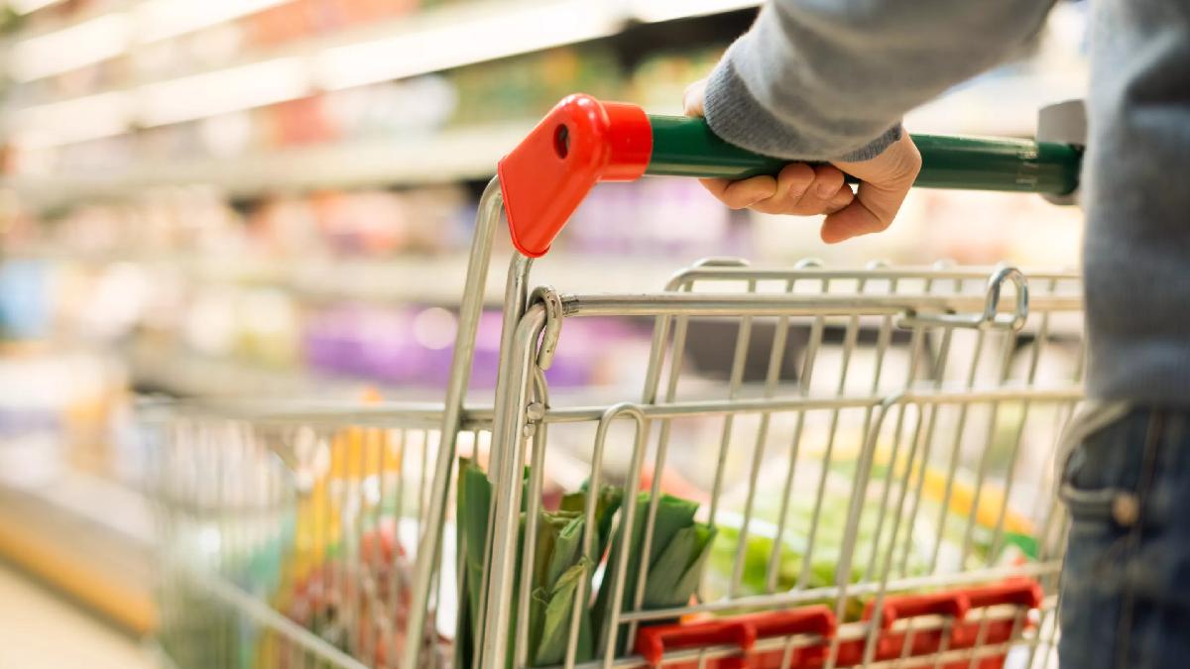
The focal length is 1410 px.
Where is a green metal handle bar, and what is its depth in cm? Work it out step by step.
Location: (934, 159)
Edge pixels: (653, 148), (1077, 169)
Size in the image = sqrt((1077 - 653)^2 + (169 - 148)^2) = 425 px
Real size ≈ 25.2 cm
Depth = focal length * real size / size in the image = 1410 * 25.2 / 425 = 83.6 cm
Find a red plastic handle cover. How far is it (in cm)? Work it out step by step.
Location: (569, 165)
Edge pixels: (508, 223), (635, 105)
Size in the image = sqrt((635 - 508)^2 + (223 - 105)^2) = 173 px
Real size ≈ 8.9 cm
Depth = focal length * real size / size in the image = 1410 * 8.9 / 173 = 72.5 cm
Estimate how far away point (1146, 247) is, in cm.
62.0
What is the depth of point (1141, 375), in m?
0.62
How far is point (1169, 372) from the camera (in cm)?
61.2
